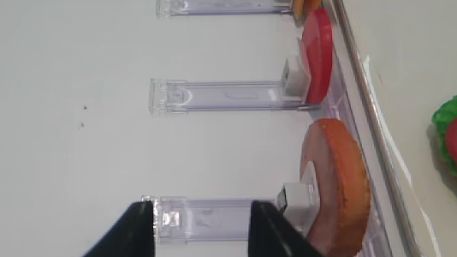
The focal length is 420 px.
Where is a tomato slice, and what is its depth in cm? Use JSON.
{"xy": [318, 32], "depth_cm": 34.4}
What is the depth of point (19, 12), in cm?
48.3
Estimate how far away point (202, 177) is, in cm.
35.3
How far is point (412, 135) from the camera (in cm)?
37.5
